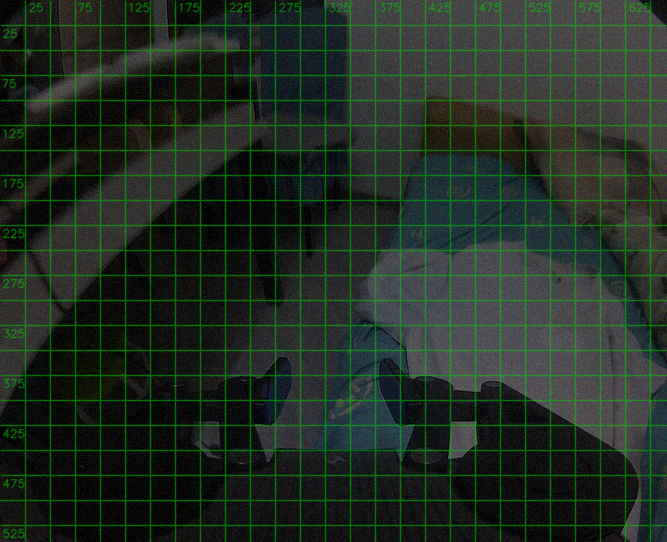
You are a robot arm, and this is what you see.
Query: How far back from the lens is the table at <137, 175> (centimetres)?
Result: 33.4
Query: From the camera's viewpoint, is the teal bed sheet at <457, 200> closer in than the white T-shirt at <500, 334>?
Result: no
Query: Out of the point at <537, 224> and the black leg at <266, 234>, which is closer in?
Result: point at <537, 224>
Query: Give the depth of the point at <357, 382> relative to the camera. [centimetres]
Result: 41.0
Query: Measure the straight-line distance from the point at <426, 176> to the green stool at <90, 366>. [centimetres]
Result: 102.9
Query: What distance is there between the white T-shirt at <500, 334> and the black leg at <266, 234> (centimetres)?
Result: 64.9
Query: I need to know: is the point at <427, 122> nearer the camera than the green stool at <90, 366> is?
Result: no
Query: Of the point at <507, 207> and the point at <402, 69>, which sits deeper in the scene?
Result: point at <402, 69>
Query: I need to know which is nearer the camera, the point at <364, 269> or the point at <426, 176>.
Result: point at <426, 176>
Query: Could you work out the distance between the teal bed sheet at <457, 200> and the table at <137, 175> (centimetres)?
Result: 68.2
